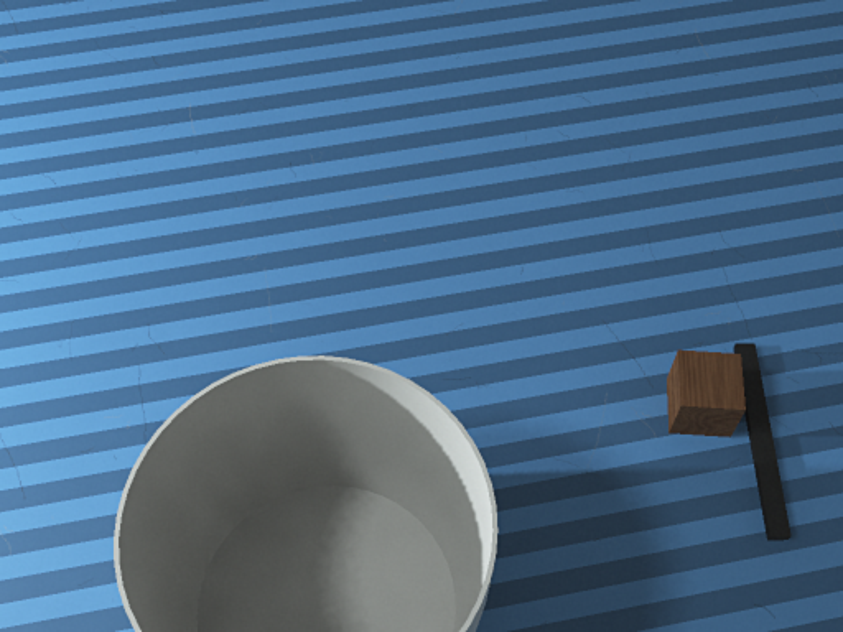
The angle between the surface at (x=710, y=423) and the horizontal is 90°.
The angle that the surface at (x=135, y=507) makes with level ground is 89°.
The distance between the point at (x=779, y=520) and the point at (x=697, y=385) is 8 centimetres.
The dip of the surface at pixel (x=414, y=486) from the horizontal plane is 79°.
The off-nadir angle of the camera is 31°.
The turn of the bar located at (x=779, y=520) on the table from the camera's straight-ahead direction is 1°.
